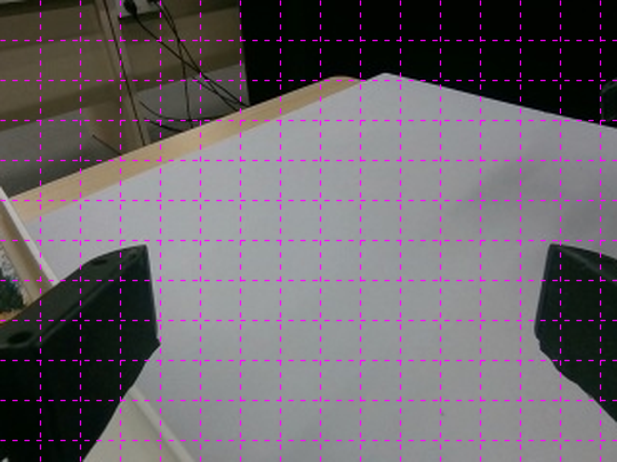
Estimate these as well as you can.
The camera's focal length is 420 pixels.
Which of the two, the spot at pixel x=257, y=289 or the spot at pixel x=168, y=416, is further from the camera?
the spot at pixel x=257, y=289
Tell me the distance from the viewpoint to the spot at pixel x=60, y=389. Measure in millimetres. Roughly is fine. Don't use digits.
sixty-three millimetres
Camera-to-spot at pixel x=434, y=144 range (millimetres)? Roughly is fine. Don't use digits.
four hundred seventy-two millimetres
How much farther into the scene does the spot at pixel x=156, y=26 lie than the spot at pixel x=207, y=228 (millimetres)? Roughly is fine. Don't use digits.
one thousand one hundred fifty-six millimetres
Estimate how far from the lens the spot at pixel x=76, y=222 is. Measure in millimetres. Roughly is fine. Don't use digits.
three hundred sixty-seven millimetres
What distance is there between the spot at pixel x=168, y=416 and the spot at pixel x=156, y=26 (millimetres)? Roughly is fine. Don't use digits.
one thousand six hundred thirteen millimetres
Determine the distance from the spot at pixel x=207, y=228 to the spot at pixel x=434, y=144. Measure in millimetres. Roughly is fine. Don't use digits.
two hundred seventy-three millimetres
